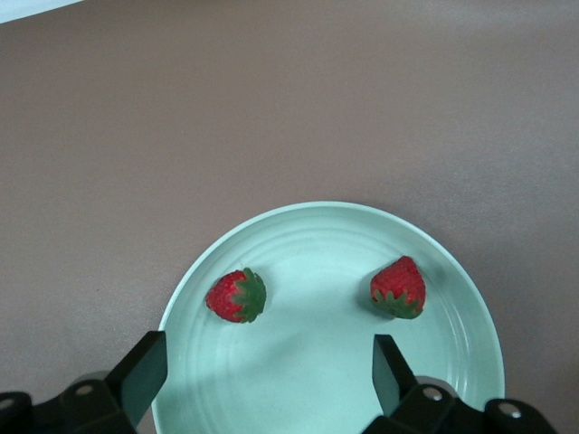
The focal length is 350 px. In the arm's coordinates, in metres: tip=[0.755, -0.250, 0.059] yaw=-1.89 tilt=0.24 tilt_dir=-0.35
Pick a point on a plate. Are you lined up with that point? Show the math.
Plate: at (317, 211)
Where the gripper would land: (275, 333)
Error right in the image: about 0.027 m
Error up in the image: about 0.074 m
Image right, in the arm's axes = (cos(yaw), sin(yaw)) = (cos(-1.89), sin(-1.89)) = (-0.314, -0.949)
Image up, in the arm's axes = (-sin(yaw), cos(yaw)) = (0.949, -0.314)
Move = error right * image right + error up * image up = 0.027 * (-0.314, -0.949) + 0.074 * (0.949, -0.314) = (0.062, -0.049) m
Target = tip + move = (0.755, -0.250) + (0.062, -0.049) = (0.817, -0.299) m
Length of the move = sqrt(0.062^2 + (-0.049)^2) = 0.079 m
Lined up (within 0.02 m)? 0.079 >= 0.02, so no
